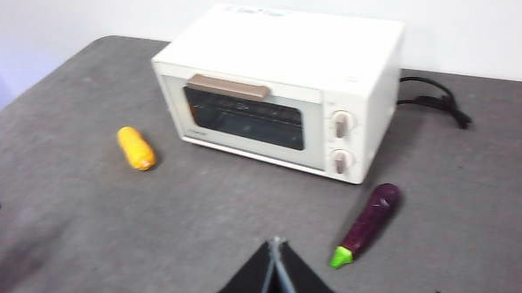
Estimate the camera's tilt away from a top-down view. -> 48°.
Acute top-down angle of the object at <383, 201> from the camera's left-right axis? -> 52°.
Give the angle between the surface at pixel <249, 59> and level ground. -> 1°.
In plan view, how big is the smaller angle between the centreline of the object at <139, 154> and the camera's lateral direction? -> 56°.
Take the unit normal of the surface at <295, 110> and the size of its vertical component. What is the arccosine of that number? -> 86°.
